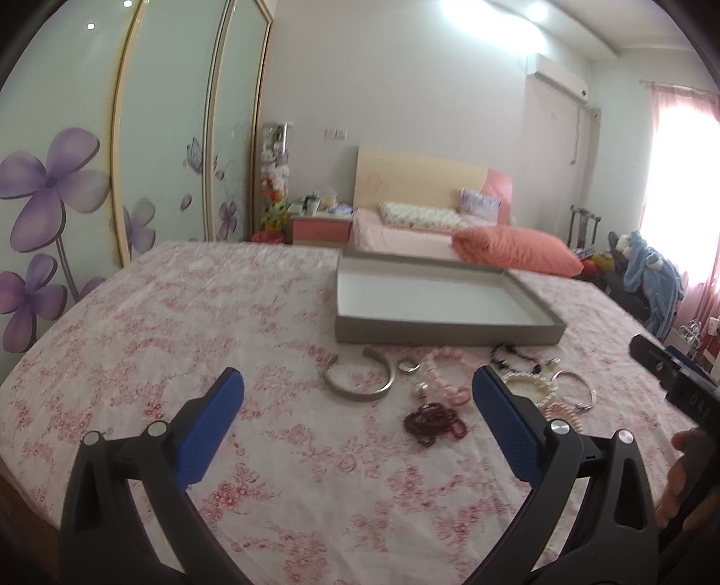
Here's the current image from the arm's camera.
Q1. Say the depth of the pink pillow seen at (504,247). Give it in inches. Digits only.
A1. 48.6

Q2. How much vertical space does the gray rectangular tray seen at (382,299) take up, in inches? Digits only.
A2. 1.4

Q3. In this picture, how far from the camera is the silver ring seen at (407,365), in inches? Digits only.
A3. 10.9

